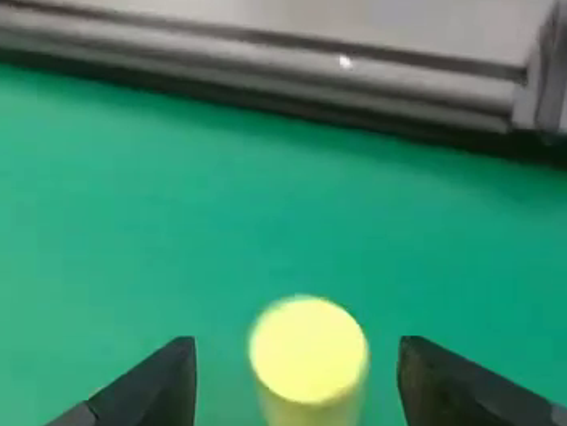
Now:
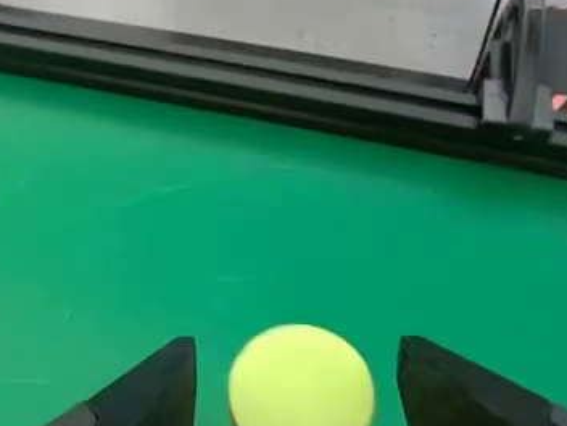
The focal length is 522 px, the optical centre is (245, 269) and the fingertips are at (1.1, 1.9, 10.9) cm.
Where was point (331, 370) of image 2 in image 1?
[335, 337]
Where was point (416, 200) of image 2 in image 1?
[447, 200]
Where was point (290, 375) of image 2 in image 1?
[302, 338]
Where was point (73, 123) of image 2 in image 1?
[150, 129]
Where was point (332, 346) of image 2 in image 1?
[337, 318]
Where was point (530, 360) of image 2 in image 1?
[540, 347]
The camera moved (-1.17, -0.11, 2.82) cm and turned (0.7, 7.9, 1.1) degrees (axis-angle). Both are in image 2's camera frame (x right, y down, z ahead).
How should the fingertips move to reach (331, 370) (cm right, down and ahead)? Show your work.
Match in image 1: (335, 337)
Lens distortion: small
With the camera's turn undone = (335, 337) rotated by (-0.7, -7.9, -1.1) degrees = (264, 341)
Parallax in x = 264 - 331 = -67 px
Pixels from centre = 264 - 245 = 19 px
Depth = (focal length · move right - pixels from centre · move ahead) / parallax = (522 · (-1.17) - 19 · 2.82) / (-67) = (-610.74 - 53.58) / (-67) = -664.32 / (-67) = 9.9 cm
Right of the camera = (x - centre x) · depth / focal length = (331 - 245) · 9.9 / 522 = 1.6 cm
Down from the camera = (y - centre y) · depth / focal length = (370 - 269) · 9.9 / 522 = 1.9 cm
From the fingertips = (right, down, depth) - fingertips = (1.6, 1.9, 9.9) - (1.1, 1.9, 10.9) = (0.5, 0.0, -1.0) cm
Between the fingers? yes
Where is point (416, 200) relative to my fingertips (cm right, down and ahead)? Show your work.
Match in image 1: (447, 200)
Lens distortion: small
With the camera's turn undone = (447, 200) rotated by (-0.7, -7.9, -1.1) degrees = (367, 206)
Parallax in x = 367 - 416 = -49 px
Pixels from centre = 367 - 245 = 122 px
Depth = (focal length · move right - pixels from centre · move ahead) / parallax = (522 · (-1.17) - 122 · 2.82) / (-49) = (-610.74 - 344.04) / (-49) = -954.78 / (-49) = 19.5 cm
Right of the camera = (x - centre x) · depth / focal length = (416 - 245) · 19.5 / 522 = 6.4 cm
Down from the camera = (y - centre y) · depth / focal length = (200 - 269) · 19.5 / 522 = -2.6 cm
From the fingertips = (right, down, depth) - fingertips = (6.4, -2.6, 19.5) - (1.1, 1.9, 10.9) = (5.3, -4.5, 8.6) cm
Between the fingers? no
